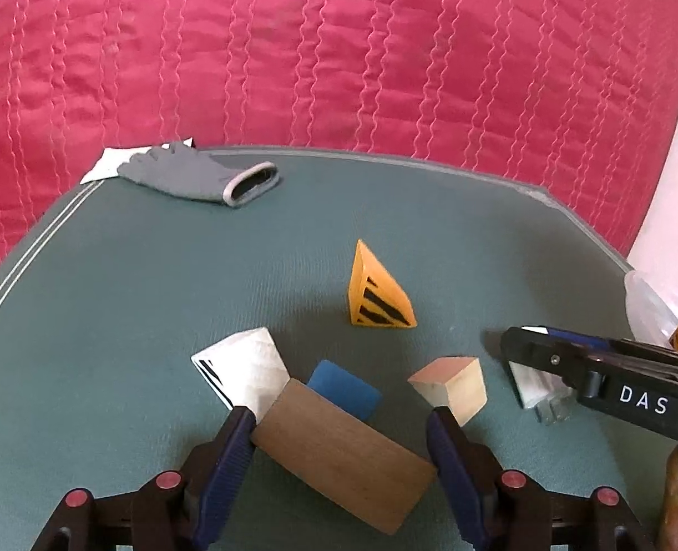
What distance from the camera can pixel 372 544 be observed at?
0.100 meters

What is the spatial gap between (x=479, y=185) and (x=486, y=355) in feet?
1.196

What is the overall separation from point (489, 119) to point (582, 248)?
0.914 feet

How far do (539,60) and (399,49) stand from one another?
0.876ft

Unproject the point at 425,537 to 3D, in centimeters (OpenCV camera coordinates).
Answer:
(3.5, 10.3, 10.4)

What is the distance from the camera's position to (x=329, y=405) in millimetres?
106

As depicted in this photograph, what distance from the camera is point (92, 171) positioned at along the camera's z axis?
0.363 metres

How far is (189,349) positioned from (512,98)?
2.032ft

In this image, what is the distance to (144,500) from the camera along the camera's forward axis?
57mm

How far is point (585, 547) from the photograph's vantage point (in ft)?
0.139

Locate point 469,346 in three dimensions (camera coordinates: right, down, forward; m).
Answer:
(0.081, 0.043, 0.198)

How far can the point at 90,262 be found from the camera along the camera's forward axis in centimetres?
21.6

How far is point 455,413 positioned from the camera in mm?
149

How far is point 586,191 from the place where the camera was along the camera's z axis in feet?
2.023

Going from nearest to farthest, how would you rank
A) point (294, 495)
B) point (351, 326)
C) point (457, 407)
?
point (294, 495), point (457, 407), point (351, 326)

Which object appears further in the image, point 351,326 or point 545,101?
point 545,101

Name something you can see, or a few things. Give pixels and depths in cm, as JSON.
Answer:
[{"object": "brown wooden block", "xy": [342, 461], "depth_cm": 9.6}, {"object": "white striped block", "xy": [245, 368], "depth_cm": 13.7}, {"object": "pale cube", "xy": [449, 389], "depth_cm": 14.8}]

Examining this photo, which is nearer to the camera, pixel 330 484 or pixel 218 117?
pixel 330 484
